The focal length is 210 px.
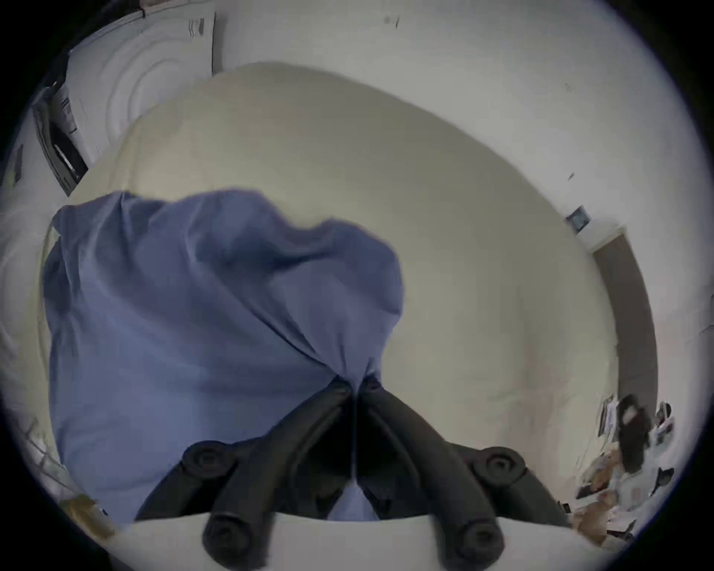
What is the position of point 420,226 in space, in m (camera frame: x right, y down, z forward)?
(0.086, -0.081, 0.270)

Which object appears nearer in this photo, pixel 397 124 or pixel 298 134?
pixel 298 134

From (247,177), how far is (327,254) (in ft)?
0.489

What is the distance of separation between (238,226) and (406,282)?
7.32 inches

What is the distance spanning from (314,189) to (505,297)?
0.318m

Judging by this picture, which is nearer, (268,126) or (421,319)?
(421,319)

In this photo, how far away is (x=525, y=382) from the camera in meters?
0.229

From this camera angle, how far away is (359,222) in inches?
9.34

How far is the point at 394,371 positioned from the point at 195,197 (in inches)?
11.15

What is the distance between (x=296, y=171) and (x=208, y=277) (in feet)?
0.567

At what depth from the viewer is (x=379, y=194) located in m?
0.271

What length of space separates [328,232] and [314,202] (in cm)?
5.3

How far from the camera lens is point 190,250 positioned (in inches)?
6.54

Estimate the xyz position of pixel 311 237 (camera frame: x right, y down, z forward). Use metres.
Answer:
(-0.045, -0.049, 0.204)

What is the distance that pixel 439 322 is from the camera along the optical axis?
0.219 meters

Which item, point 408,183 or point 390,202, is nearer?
point 390,202

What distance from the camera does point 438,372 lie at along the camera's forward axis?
0.645ft

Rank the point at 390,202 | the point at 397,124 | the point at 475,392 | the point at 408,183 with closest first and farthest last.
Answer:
the point at 475,392, the point at 390,202, the point at 408,183, the point at 397,124

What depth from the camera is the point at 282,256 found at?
19.1 cm

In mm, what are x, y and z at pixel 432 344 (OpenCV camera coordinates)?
(78, 61, 206)

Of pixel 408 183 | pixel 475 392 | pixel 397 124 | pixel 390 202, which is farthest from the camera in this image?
pixel 397 124

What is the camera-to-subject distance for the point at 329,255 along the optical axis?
204mm

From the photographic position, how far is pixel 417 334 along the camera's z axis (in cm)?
20.5
